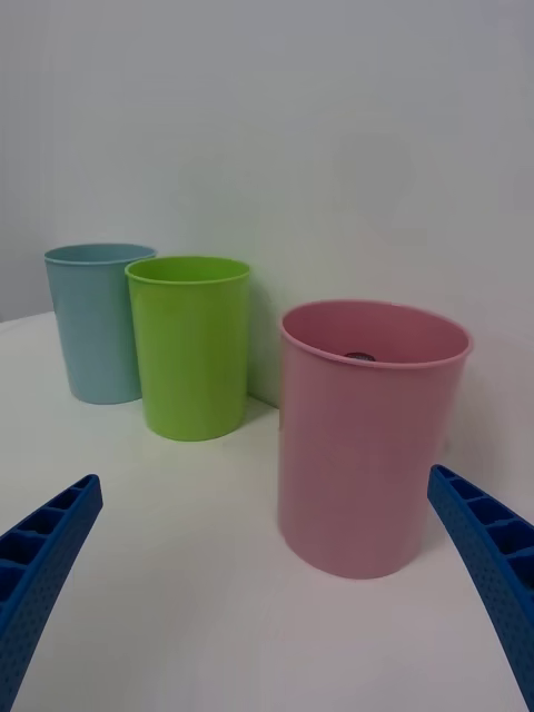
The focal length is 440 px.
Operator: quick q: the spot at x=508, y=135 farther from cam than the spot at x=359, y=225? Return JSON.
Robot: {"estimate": false}
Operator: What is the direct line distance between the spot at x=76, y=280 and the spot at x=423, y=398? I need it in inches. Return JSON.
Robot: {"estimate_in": 18.9}
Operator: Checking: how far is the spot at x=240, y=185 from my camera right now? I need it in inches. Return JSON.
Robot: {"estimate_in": 23.6}
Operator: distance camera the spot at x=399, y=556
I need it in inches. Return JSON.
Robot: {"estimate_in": 16.1}
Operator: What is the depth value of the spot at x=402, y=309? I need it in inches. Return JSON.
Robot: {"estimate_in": 17.3}
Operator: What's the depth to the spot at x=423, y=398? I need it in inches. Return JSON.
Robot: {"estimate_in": 12.8}
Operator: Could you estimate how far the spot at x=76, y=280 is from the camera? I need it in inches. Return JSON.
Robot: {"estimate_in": 23.4}
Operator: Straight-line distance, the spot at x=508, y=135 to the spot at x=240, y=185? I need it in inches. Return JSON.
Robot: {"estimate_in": 13.0}
